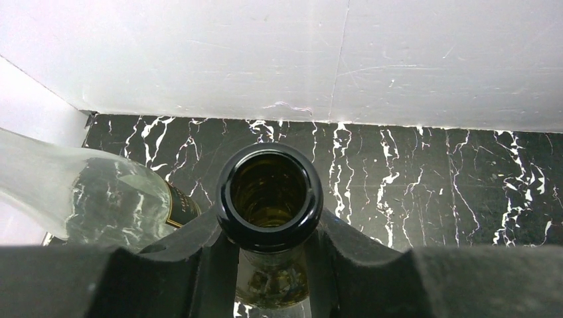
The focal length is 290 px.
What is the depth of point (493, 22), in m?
0.239
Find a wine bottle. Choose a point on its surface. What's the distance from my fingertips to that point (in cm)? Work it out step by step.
Where the fingertips would meet: pixel (271, 196), depth ≈ 14.9 cm
Wine bottle: pixel (270, 190), depth ≈ 11.3 cm
Ahead = object depth - fingertip depth = 11.3 - 14.9 = -3.6 cm
Right of the fingertips ≈ 0.0 cm
Down from the fingertips ≈ -0.6 cm
Distance = √(ahead² + right² + down²) = √((-3.6)² + 0.0² + (-0.6)²) = 3.6 cm
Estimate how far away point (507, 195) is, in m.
0.342
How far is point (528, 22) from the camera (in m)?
0.237
